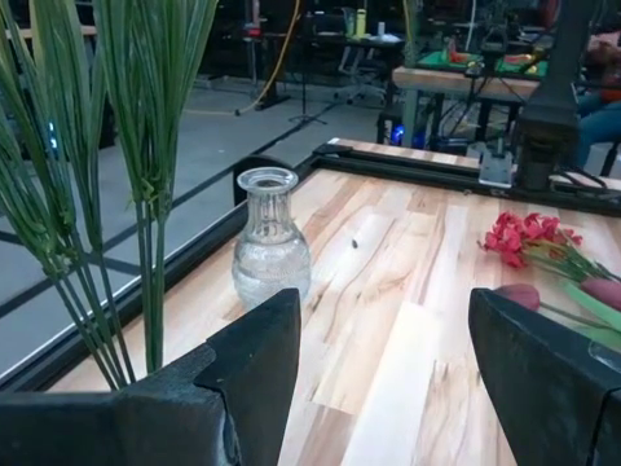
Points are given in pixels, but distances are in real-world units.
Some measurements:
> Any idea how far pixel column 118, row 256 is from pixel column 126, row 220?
Close to 0.366 m.
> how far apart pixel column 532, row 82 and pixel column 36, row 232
Estimated: 2.061 m.
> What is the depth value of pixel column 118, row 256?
2.116 m, roughly.
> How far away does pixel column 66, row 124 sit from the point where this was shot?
Estimated at 0.166 m.
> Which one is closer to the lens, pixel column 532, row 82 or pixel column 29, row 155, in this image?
That would be pixel column 29, row 155.
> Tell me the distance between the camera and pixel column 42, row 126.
0.165 m from the camera.
